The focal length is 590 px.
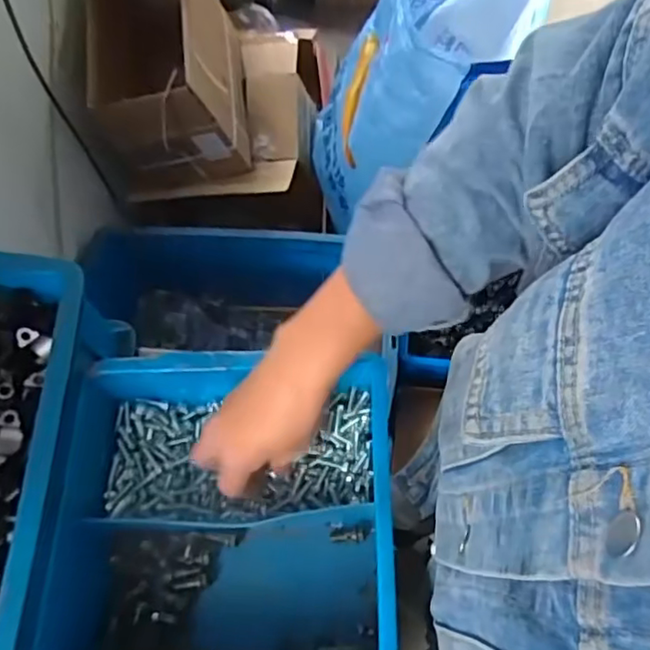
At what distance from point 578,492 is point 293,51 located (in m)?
1.601

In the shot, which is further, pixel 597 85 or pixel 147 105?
pixel 147 105

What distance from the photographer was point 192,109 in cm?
123.3

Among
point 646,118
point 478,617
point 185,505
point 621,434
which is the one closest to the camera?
point 621,434

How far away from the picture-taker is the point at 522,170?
345 mm

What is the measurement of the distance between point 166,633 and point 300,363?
24.8 centimetres

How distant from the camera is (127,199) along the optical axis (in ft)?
4.780

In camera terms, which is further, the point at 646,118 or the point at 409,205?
the point at 409,205

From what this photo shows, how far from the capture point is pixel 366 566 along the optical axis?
18.95 inches

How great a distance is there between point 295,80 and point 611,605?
1.511 metres

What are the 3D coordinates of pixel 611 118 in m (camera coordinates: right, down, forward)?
(0.134, -0.095, 0.262)

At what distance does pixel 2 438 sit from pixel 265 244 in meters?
0.907

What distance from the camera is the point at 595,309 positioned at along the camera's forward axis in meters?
0.207

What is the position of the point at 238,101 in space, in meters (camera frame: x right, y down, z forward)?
(-0.176, -0.493, 1.412)

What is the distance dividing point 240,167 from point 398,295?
1.076 meters

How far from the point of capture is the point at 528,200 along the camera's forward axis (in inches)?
11.46

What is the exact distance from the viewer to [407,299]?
0.396 m

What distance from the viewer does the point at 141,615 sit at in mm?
483

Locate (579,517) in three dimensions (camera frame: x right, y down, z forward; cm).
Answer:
(9.1, 6.8, 19.4)

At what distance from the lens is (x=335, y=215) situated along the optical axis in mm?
1407

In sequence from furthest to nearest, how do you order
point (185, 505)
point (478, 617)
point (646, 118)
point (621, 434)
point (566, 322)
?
point (185, 505) → point (478, 617) → point (646, 118) → point (566, 322) → point (621, 434)

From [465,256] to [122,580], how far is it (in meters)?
0.369

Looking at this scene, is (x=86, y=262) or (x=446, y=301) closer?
(x=446, y=301)
